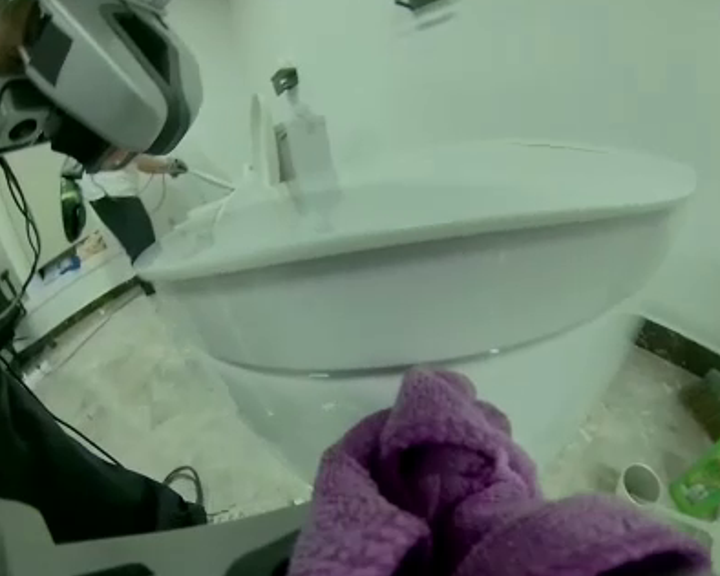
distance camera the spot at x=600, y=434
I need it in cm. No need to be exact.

40 cm

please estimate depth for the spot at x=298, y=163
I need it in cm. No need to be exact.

108 cm

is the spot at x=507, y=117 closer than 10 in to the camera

No

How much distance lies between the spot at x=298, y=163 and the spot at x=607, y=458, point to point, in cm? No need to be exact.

131 cm

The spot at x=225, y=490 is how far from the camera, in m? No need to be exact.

0.47 m

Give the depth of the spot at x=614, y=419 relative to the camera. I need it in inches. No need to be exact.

16 in

